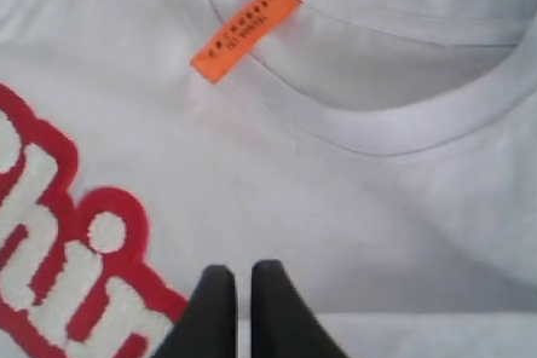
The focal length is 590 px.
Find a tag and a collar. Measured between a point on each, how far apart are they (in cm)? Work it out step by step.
Tag: at (244, 32), depth: about 23.8 cm
Collar: at (387, 123), depth: about 21.3 cm
Gap across the image: about 6.3 cm
Depth gap = 23.8 - 21.3 = 2.5 cm
Straight-line distance = sqrt(gap across the image^2 + depth gap^2) = sqrt(6.3^2 + 2.5^2) = 6.8 cm
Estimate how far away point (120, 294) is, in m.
0.256
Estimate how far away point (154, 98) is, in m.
0.267
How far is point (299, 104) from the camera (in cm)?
23.5
